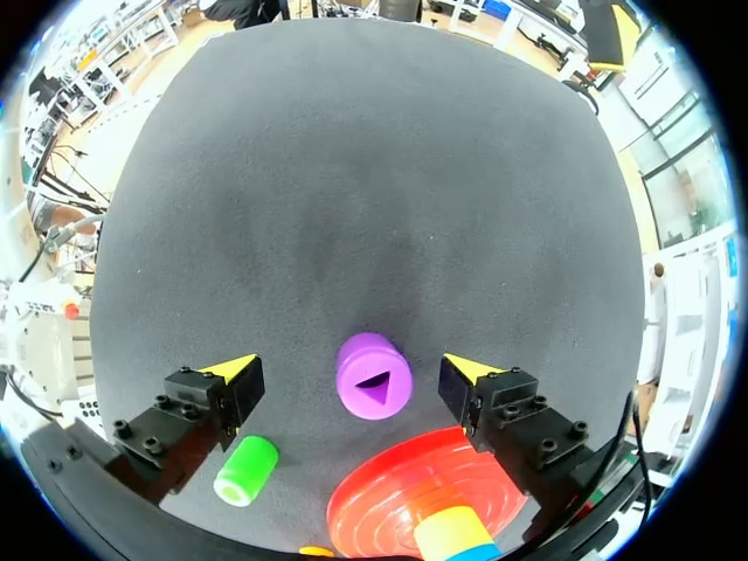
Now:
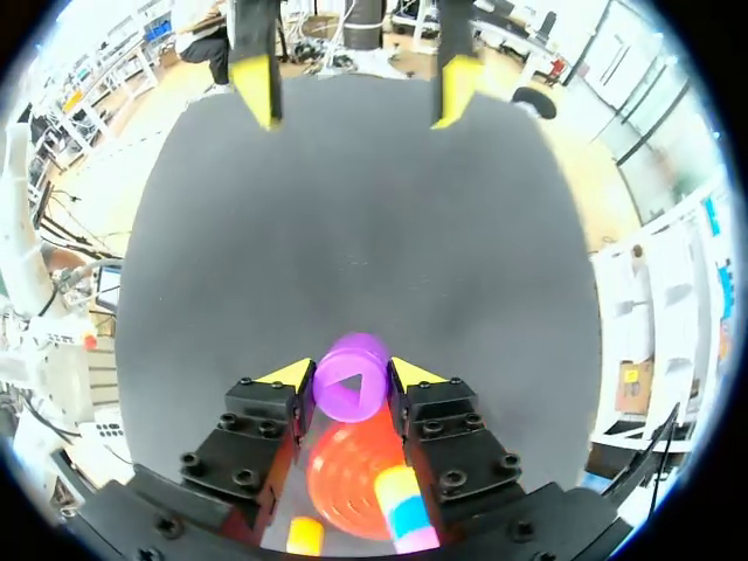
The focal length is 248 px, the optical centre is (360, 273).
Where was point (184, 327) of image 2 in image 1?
[166, 305]
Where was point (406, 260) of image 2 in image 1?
[492, 239]
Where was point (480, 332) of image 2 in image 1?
[559, 344]
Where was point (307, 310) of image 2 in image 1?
[351, 297]
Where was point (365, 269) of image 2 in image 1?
[440, 244]
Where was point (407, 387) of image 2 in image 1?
on the gripper
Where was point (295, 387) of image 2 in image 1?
on the gripper
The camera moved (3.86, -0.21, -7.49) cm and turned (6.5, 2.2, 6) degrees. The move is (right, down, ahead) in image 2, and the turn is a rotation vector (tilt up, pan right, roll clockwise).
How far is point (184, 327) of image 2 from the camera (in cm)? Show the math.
Same point in image 1: (166, 305)
Lens distortion: too large to triangulate
Depth ≈ 20.6 cm
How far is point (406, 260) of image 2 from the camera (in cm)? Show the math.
Same point in image 1: (492, 239)
Lens distortion: too large to triangulate
Depth ≈ 23.1 cm
